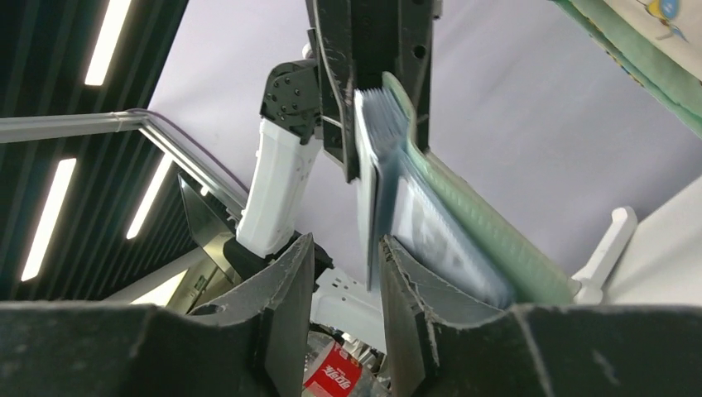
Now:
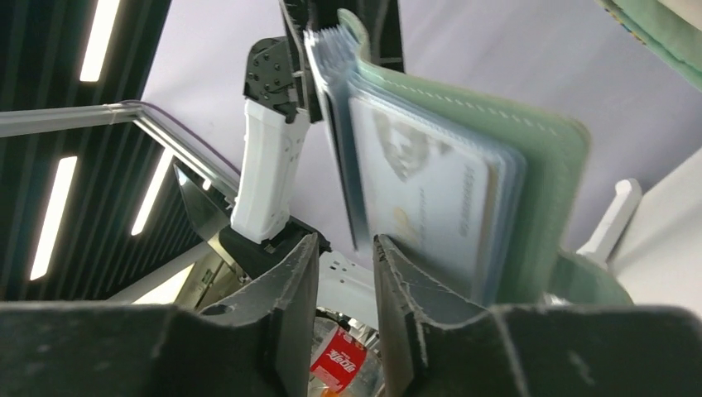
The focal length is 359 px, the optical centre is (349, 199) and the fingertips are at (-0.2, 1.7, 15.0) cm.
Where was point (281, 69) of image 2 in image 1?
[302, 94]
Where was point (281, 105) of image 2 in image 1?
[296, 127]
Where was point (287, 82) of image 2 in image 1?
[306, 107]
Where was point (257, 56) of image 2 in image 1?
[278, 79]
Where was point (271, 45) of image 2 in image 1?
[293, 70]
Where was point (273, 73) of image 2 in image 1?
[292, 97]
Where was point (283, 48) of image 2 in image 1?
[307, 76]
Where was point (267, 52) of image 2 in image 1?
[288, 76]
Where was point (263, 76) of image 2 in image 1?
[281, 98]
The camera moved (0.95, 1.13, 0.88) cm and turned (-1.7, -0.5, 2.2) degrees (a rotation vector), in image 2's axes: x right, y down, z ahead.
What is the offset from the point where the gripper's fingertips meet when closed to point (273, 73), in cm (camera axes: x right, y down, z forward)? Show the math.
In image 1: (292, 97)
Lens distortion: small, but there's too little parallax to triangulate reliably
Depth ≈ 32.9 cm
Right of the camera ≈ -7.0 cm
Down from the camera ≈ -11.7 cm
Offset = (right, down, depth) - fingertips = (-7.0, -11.7, 32.9) - (-0.2, 1.7, 15.0) = (-6.8, -13.4, 17.9) cm
Between the fingers? no
